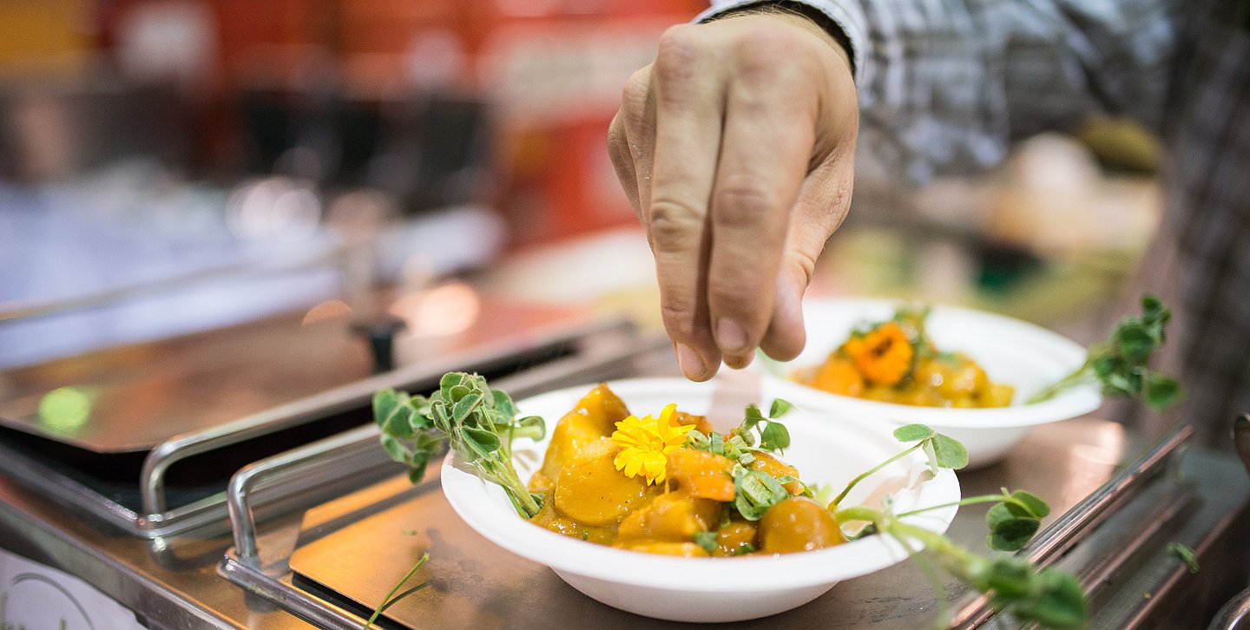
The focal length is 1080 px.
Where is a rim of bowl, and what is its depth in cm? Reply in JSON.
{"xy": [687, 570], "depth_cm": 32.8}
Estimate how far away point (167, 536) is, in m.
0.454
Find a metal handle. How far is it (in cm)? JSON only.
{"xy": [345, 403], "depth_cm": 52.5}
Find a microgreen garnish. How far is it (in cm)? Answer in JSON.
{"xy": [462, 429], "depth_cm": 38.5}
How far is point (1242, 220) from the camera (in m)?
0.702
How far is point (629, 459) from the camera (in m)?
0.378
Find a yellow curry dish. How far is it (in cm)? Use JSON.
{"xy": [676, 484], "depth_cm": 37.7}
